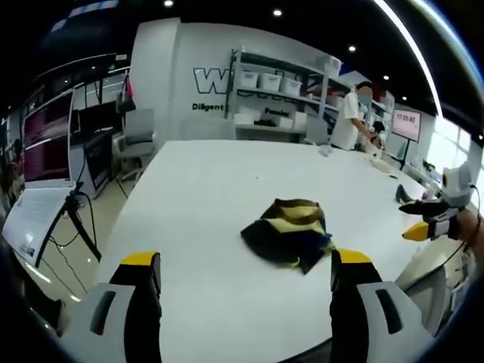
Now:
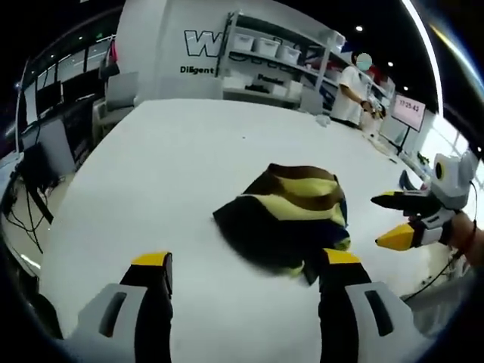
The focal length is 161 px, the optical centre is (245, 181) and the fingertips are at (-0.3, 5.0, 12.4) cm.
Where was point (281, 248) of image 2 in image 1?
[283, 250]
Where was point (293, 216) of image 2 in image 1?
[289, 230]
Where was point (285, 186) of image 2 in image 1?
[284, 212]
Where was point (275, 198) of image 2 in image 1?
[279, 220]
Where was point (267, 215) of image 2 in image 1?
[274, 230]
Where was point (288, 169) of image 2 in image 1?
[286, 202]
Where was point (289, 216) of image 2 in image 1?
[286, 230]
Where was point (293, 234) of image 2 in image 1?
[289, 240]
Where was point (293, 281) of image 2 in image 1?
[292, 272]
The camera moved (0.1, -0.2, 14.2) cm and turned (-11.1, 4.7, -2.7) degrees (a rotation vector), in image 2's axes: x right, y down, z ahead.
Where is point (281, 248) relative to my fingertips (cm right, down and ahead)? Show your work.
In image 1: (283, 250)
Lens distortion: too large to triangulate
Estimated depth ≈ 19.2 cm
Right of the camera ≈ 4.7 cm
Down from the camera ≈ 8.7 cm
Offset = (right, down, depth) - fingertips = (4.7, 8.7, 19.2) - (-0.3, 5.0, 12.4) = (5.0, 3.7, 6.8) cm
Is that point where the fingertips would close? no
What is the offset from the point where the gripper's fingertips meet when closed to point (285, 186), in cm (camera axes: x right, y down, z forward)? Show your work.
In image 1: (284, 212)
Lens distortion: small
Without the rotation = (284, 212) rotated by (11.1, -4.7, 2.7) degrees = (269, 182)
Disparity in x = 269 - 285 = -16 px
Pixels from centre = 269 - 245 = 24 px
Depth = (focal length × move right - pixels from centre × move ahead) / disparity = (161 × 0.1 - 24 × 14.2) / (-16) = (16.1 - 340.8) / (-16) = -324.7 / (-16) = 20.3 cm
Right of the camera ≈ 5.2 cm
Down from the camera ≈ 0.6 cm
Offset = (right, down, depth) - fingertips = (5.2, 0.6, 20.3) - (-0.3, 5.0, 12.4) = (5.5, -4.4, 7.9) cm
Is that point where the fingertips would close? no
